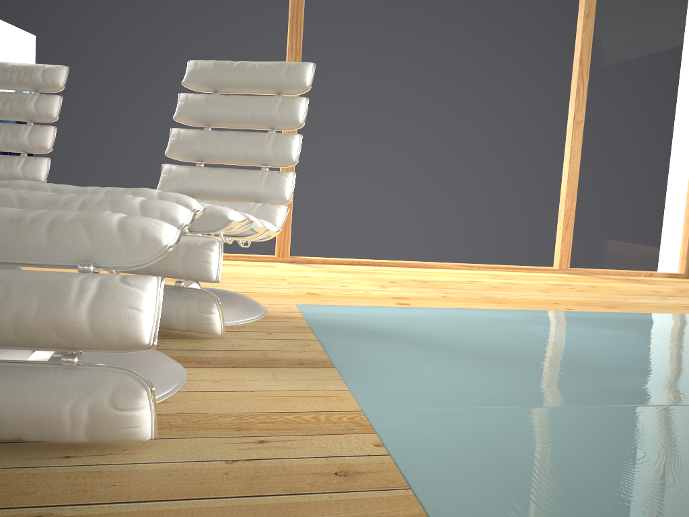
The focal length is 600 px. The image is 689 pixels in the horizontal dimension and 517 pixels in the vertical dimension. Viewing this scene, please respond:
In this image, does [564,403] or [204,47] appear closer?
[564,403]

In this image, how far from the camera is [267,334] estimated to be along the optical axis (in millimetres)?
1865

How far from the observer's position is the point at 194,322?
1719mm

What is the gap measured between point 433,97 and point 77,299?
3079mm

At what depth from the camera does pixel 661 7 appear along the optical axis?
3.96 meters

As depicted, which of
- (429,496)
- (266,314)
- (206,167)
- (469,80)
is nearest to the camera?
(429,496)

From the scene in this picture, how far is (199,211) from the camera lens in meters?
1.39

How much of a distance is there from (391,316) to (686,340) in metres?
1.08

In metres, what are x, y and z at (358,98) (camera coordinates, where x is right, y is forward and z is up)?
(0.09, 3.60, 0.86)

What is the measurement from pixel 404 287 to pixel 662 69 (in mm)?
2522

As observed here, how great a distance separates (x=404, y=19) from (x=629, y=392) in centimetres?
273

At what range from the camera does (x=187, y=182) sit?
2.32 meters

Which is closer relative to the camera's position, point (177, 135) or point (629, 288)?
point (177, 135)

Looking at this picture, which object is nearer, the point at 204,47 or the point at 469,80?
the point at 204,47

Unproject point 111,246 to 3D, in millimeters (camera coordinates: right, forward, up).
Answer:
(-414, 1060, -11)

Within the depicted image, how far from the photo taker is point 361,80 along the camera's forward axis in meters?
3.59

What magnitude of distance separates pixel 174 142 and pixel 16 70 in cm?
106

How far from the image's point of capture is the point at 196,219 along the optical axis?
177 centimetres

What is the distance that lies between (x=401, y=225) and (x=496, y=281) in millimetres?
688

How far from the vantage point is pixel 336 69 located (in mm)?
3557

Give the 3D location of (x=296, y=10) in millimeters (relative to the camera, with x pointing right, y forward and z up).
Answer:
(-279, 3454, 1332)

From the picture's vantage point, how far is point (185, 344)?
1.69 metres

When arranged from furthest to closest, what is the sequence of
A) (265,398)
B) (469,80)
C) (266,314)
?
(469,80)
(266,314)
(265,398)
